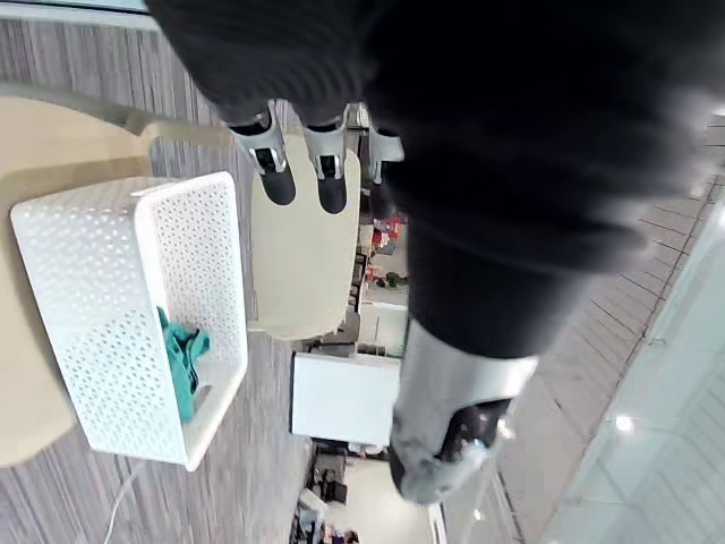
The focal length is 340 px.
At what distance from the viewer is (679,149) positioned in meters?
0.04

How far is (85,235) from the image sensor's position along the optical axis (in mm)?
306

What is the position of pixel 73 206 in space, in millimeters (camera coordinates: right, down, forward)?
(-268, -68, 307)

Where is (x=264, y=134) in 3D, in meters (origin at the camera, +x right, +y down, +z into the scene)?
(-0.039, -0.055, 0.126)

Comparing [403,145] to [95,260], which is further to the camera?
[95,260]

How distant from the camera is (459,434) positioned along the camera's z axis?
7.1cm

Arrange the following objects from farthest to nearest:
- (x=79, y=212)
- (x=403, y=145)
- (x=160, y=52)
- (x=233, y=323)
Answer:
(x=160, y=52) → (x=233, y=323) → (x=79, y=212) → (x=403, y=145)

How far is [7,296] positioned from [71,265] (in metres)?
0.08

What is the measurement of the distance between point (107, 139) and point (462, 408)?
522 mm

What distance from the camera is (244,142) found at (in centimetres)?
13.0

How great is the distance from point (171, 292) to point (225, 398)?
0.19m

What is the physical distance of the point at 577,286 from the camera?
0.178 feet

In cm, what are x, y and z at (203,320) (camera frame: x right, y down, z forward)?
(-28.6, 6.3, 58.1)

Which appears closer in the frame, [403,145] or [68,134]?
[403,145]

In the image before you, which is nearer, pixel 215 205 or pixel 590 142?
pixel 590 142

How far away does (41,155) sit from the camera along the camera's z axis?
1.101ft

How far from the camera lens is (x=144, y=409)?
385mm

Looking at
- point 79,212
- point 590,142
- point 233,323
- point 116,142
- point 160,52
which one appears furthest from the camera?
point 160,52

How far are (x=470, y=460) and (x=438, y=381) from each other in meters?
0.02

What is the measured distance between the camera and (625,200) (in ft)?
0.15

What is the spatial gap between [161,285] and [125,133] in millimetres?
214

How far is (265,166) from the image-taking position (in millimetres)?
145

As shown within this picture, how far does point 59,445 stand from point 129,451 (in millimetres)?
671
